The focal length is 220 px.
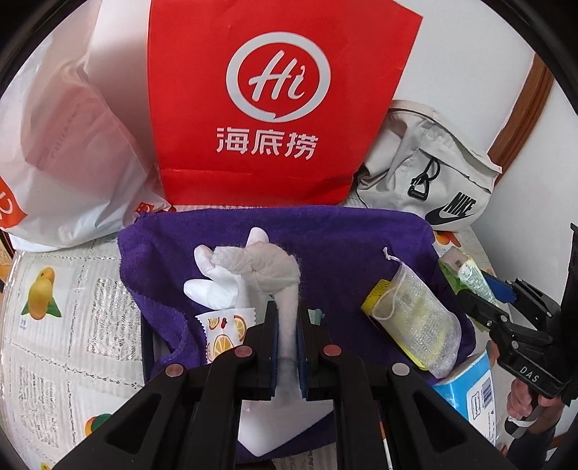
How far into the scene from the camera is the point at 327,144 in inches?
7.91

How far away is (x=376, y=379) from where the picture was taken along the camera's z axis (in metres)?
0.064

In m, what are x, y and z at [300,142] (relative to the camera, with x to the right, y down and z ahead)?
(0.014, -0.104, 0.196)

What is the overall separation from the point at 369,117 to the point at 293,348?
211 millimetres

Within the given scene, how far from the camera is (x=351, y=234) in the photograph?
0.858 feet

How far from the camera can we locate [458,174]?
239 millimetres

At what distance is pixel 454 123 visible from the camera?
12.01 inches

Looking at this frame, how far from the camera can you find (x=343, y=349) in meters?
0.078

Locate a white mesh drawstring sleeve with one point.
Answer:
(415, 321)

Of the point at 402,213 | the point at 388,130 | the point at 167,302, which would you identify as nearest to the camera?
the point at 167,302

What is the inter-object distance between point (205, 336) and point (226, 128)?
181mm

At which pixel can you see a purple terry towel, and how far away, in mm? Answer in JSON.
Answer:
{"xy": [343, 235], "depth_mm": 259}

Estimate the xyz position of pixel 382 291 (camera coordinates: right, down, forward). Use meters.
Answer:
(0.095, 0.040, 0.202)

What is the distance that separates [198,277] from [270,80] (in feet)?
0.600

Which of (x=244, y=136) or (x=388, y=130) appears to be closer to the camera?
(x=244, y=136)

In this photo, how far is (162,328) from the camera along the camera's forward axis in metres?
0.142

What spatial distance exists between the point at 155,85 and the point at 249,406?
9.50 inches

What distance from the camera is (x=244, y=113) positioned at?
163 mm

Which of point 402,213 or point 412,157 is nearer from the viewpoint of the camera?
point 412,157
